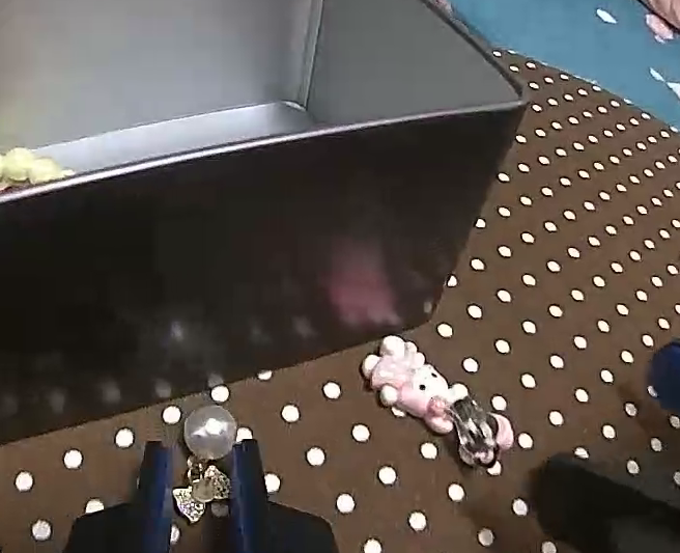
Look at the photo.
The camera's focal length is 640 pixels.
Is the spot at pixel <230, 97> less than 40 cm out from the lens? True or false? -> True.
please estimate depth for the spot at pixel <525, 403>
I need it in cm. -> 15.6 cm.
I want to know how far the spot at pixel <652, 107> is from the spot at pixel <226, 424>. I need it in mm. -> 977 mm.
